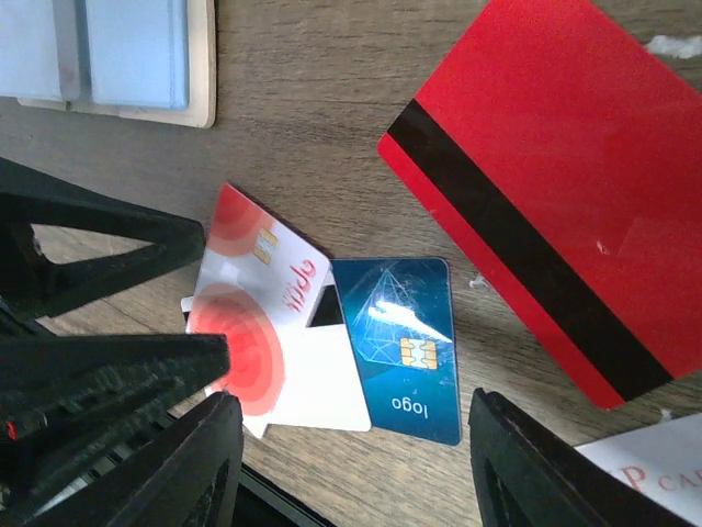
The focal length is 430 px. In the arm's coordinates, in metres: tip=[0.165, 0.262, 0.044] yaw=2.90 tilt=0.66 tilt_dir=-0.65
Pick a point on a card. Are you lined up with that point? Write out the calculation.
Card: pixel (396, 299)
Spot straight below the gripper: (422, 367)
Error right in the image: about -0.008 m
Error up in the image: about 0.019 m
Image right, in the arm's axes = (cos(yaw), sin(yaw)) = (cos(2.90), sin(2.90)) = (-0.971, 0.239)
Image up, in the arm's axes = (-sin(yaw), cos(yaw)) = (-0.239, -0.971)
Move = error right * image right + error up * image up = -0.008 * (-0.971, 0.239) + 0.019 * (-0.239, -0.971) = (0.003, -0.020) m
Target = tip + move = (0.165, 0.262) + (0.003, -0.020) = (0.168, 0.242) m
Length of the move = sqrt(0.003^2 + (-0.020)^2) = 0.02022 m
Lined up (within 0.02 m)? 0.02022 >= 0.02, so no
